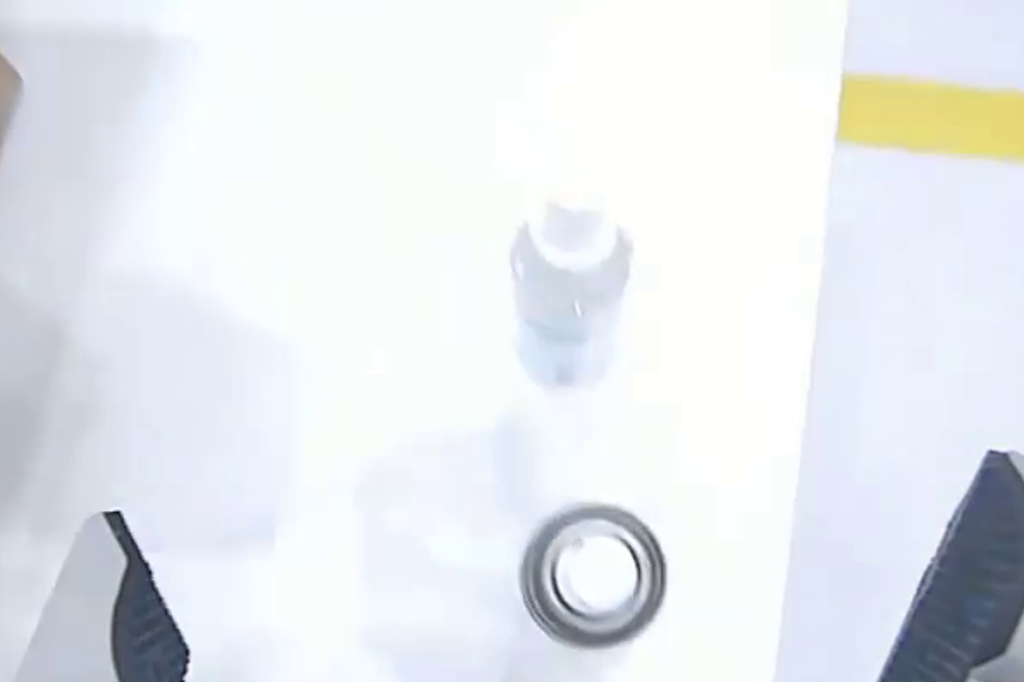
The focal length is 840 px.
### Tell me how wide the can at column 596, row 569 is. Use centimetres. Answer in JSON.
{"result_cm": 5.7}

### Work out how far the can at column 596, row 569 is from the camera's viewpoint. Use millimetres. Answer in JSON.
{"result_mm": 334}

